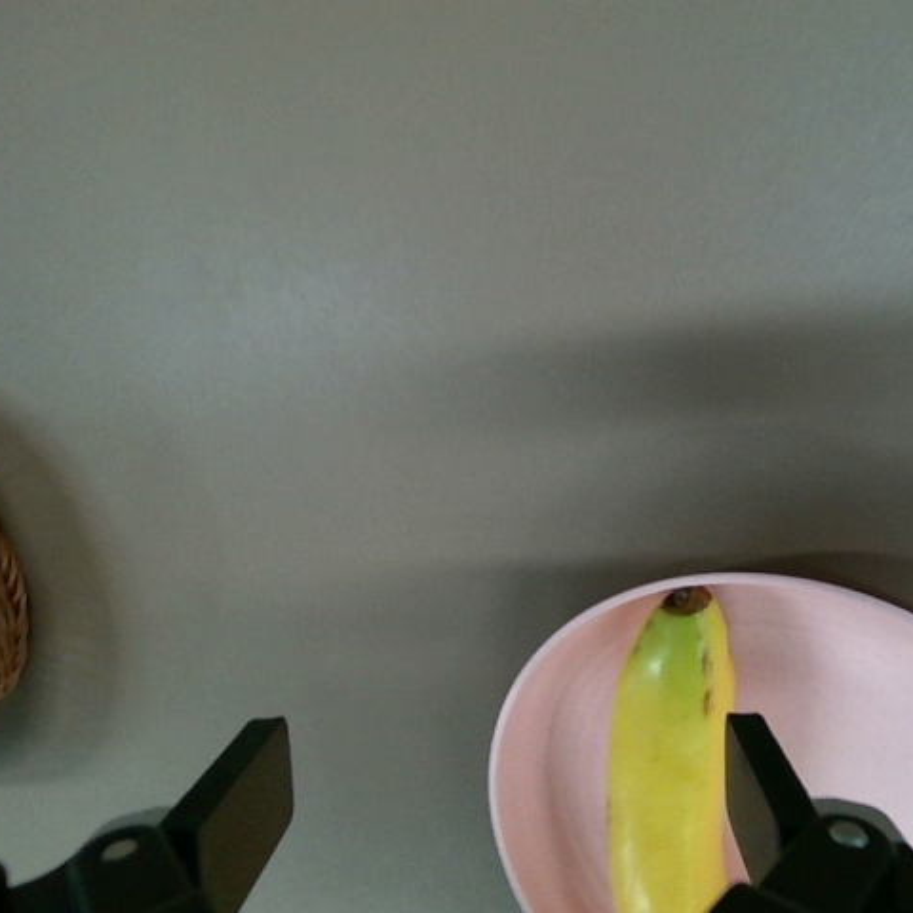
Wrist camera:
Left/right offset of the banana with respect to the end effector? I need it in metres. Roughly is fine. 0.05 to the right
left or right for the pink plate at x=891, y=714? right
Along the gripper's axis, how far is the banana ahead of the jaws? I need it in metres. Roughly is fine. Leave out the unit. 0.05
